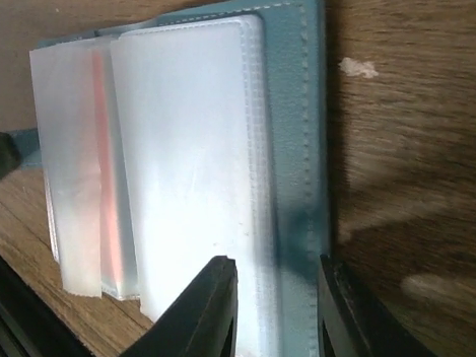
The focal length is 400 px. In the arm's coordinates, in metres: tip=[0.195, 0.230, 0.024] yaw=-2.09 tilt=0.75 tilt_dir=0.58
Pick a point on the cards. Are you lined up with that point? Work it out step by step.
Cards: pixel (103, 158)
Where the gripper would land, going straight down: (289, 273)
Gap right in the picture ≈ -0.080 m
Gap up in the picture ≈ 0.020 m
Picture right, in the arm's axes = (cos(yaw), sin(yaw)) = (cos(-2.09), sin(-2.09)) = (-0.496, -0.868)
Picture up, in the arm's axes = (-sin(yaw), cos(yaw)) = (0.868, -0.496)
Move = gap right × picture right + gap up × picture up = -0.080 × (-0.496, -0.868) + 0.020 × (0.868, -0.496) = (0.057, 0.060) m
Goal = tip + move = (0.195, 0.230) + (0.057, 0.060) = (0.252, 0.290) m
Length of the move = √(0.057² + 0.060²) = 0.083 m
Lined up (within 0.02 m)? 0.083 ≥ 0.02, so no
